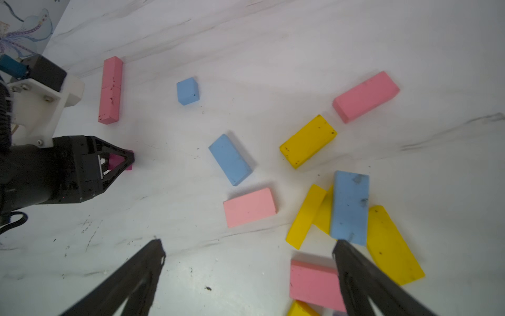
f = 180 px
[request] Which way should the camera turn, left or right, for the pink block at (377, 90) to leave the frame before whatever is at the centre of the current view does?
a: right b: left
[reply] b
[request] If the rule is 'grab the shorter pink brick at (314, 283) unless it is closer to the camera than the small blue cube at (188, 94)', should the shorter pink brick at (314, 283) be grabbed?
a: yes b: no
[reply] b
[request] If this camera image were flipped horizontally twice, which side of the small blue cube at (188, 94) would the yellow oblong brick at (318, 133) be on: left or right?
a: right b: left
[reply] a
[request] If a robot mixed up left and right and fetched what it thought was the right one of the shorter pink brick at (314, 283) and the small blue cube at (188, 94) in this image, which would it bring, the small blue cube at (188, 94) or the shorter pink brick at (314, 283)?
a: the shorter pink brick b: the small blue cube
[reply] b
